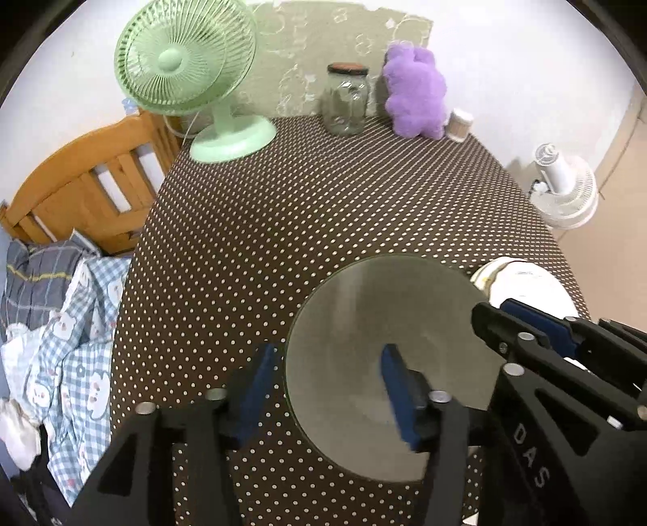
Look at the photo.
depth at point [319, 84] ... 40.7 cm
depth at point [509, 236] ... 30.5 cm
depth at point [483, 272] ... 21.8 cm
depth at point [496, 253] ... 28.5 cm
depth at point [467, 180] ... 36.8 cm
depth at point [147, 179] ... 49.6 cm
